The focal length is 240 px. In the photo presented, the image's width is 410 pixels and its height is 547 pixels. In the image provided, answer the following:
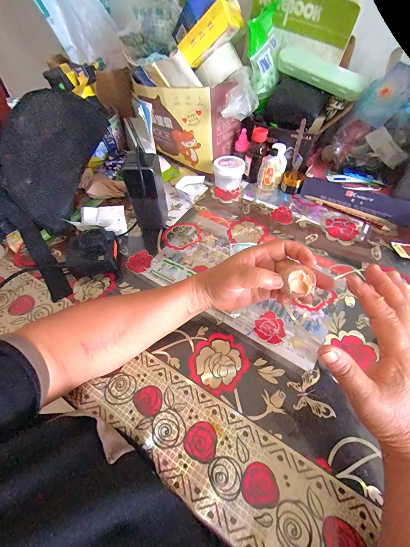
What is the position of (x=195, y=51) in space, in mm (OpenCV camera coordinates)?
(-16, -360, 389)

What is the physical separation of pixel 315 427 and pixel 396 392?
12.1cm

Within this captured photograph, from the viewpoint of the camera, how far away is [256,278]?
24.1cm

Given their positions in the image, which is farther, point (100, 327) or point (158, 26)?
point (158, 26)

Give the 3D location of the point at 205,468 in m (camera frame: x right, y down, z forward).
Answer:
(0.000, 0.208, 0.250)

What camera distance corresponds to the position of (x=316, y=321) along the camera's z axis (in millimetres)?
350

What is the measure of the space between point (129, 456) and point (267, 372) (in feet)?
0.597

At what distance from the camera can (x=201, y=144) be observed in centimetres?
51.3

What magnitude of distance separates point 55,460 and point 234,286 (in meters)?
0.221

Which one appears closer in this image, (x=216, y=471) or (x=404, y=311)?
(x=404, y=311)

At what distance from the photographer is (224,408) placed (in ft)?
0.933

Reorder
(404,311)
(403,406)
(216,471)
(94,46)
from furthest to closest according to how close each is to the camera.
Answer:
1. (94,46)
2. (216,471)
3. (404,311)
4. (403,406)

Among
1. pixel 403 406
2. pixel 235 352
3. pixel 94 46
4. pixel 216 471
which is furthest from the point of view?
pixel 94 46

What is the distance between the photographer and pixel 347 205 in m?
0.487

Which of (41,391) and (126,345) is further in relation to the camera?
(126,345)

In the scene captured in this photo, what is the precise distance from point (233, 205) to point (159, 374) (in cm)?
36.6

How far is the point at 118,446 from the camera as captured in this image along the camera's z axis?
22.5 cm

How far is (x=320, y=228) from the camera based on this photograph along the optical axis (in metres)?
0.464

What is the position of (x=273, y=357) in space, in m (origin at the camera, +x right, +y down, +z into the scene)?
(0.092, 0.113, 0.318)

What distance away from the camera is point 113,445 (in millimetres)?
222

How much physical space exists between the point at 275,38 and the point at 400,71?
0.740ft

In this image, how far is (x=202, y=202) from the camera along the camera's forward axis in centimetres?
51.9

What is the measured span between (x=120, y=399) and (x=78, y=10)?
77.7 centimetres
